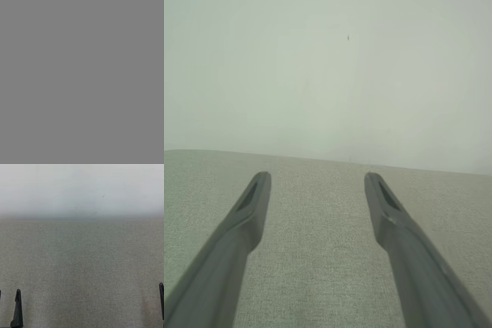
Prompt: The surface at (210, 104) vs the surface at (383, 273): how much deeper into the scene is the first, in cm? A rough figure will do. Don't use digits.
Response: Thirty-six centimetres

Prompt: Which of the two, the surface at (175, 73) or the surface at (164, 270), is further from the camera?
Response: The surface at (175, 73)

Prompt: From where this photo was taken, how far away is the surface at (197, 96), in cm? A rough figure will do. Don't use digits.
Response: Fifty-nine centimetres

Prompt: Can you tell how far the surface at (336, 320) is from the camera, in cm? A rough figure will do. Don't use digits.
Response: Twenty centimetres

